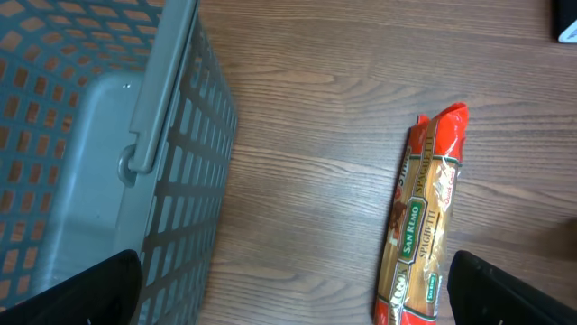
The grey basket located at 107,154 is how far from the camera? Use a full sentence.

The depth of the grey basket located at 107,154 is 43.6 centimetres.

what's the side-to-side gap from the fingers to the grey basket located at 107,154
Use a full sentence.

The left/right gap between the gripper fingers and the grey basket located at 107,154 measures 27.4 centimetres to the left.

